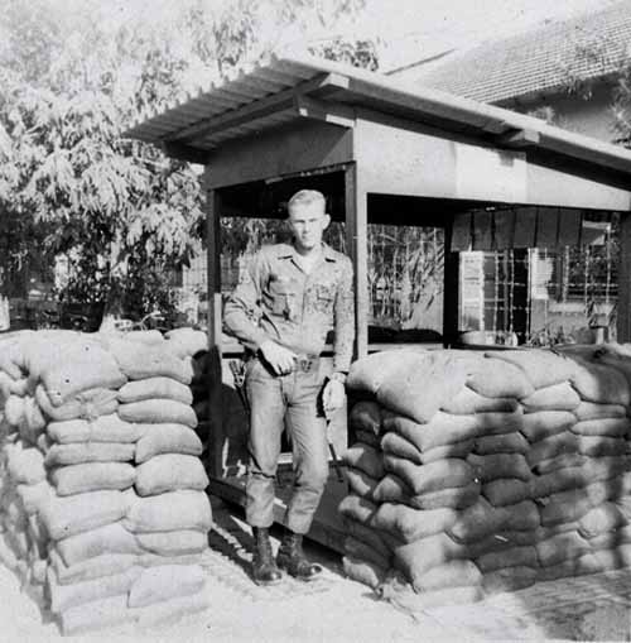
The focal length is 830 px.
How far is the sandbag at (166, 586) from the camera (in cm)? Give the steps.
Opposite edges: (128, 592), (204, 573)
Actual size ≈ 37.9 cm
Size in pixels = √((204 - 128)² + (592 - 573)²) = 78 px
Distance = focal length × actual size / size in pixels = 830 × 37.9 / 78 = 403.3 cm
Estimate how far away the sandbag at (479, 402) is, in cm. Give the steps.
Opposite edges: (446, 402), (517, 406)
Actual size ≈ 36.4 cm
Size in pixels = √((517 - 446)² + (406 - 402)²) = 71 px
Distance = focal length × actual size / size in pixels = 830 × 36.4 / 71 = 425.5 cm
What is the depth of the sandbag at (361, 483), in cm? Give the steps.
Opposite edges: (343, 473), (375, 491)
Actual size ≈ 19.9 cm
Size in pixels = √((375 - 343)² + (491 - 473)²) = 37 px
Distance = focal length × actual size / size in pixels = 830 × 19.9 / 37 = 446.4 cm
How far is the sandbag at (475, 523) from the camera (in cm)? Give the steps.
Opposite edges: (462, 543), (500, 507)
Actual size ≈ 26.5 cm
Size in pixels = √((500 - 462)² + (543 - 507)²) = 52 px
Distance = focal length × actual size / size in pixels = 830 × 26.5 / 52 = 423.0 cm
